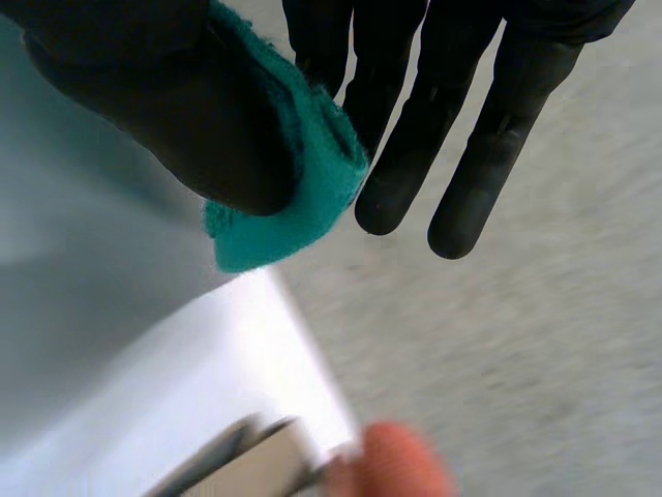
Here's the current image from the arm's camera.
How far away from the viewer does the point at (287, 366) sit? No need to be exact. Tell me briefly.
Maybe 48 centimetres.
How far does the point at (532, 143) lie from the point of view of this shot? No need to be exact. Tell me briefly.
Roughly 50 centimetres.
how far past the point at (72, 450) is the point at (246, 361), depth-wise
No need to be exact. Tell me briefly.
The point at (246, 361) sits 19 centimetres further back.
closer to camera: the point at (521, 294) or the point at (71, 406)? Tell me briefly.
The point at (71, 406) sits closer.
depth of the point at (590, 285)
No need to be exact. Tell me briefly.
Close to 51 centimetres.
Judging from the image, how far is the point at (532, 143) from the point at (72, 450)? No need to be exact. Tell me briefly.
roughly 53 centimetres
